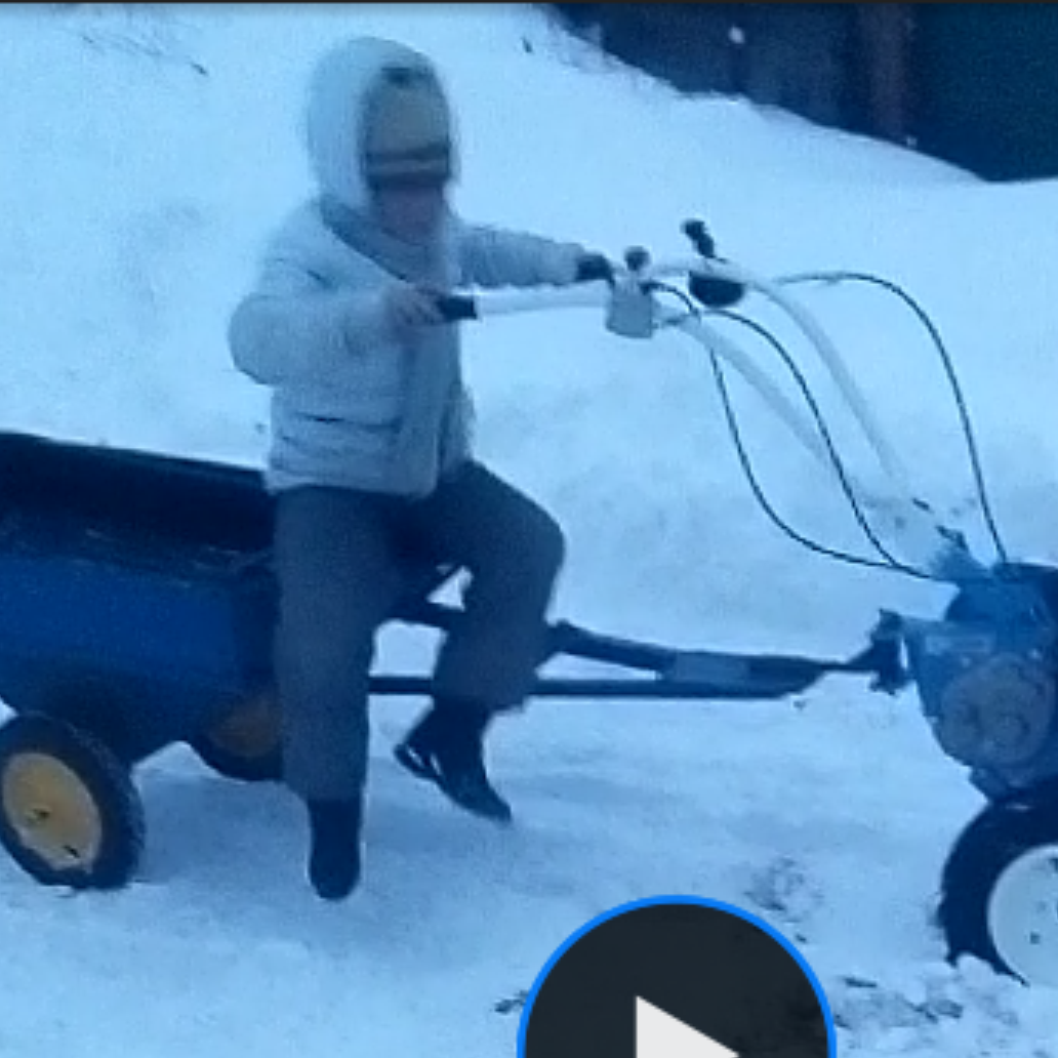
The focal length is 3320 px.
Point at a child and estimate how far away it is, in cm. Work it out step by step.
Pixel: (389, 444)
Endpoints: (358, 881), (382, 44)
Apparent span = √((382 − 358)² + (881 − 44)²) = 837 px
True span ≈ 125.4 cm
Distance from the camera = focal length × true span ÷ apparent span = 3320 × 125.4 ÷ 837 = 497.4 cm
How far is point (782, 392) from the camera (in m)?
4.99
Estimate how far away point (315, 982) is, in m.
4.96
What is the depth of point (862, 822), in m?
5.00
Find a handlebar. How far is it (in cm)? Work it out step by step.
Pixel: (727, 290)
Endpoints: (438, 296), (973, 561)
Apparent span = √((973 − 438)² + (561 − 296)²) = 597 px
True span ≈ 88.7 cm
Distance from the camera = focal length × true span ÷ apparent span = 3320 × 88.7 ÷ 597 = 493.3 cm
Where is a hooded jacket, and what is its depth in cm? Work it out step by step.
Pixel: (346, 315)
Endpoints: (358, 487), (373, 41)
Apparent span = √((373 − 358)² + (487 − 41)²) = 446 px
True span ≈ 66.2 cm
Distance from the camera = focal length × true span ÷ apparent span = 3320 × 66.2 ÷ 446 = 492.8 cm
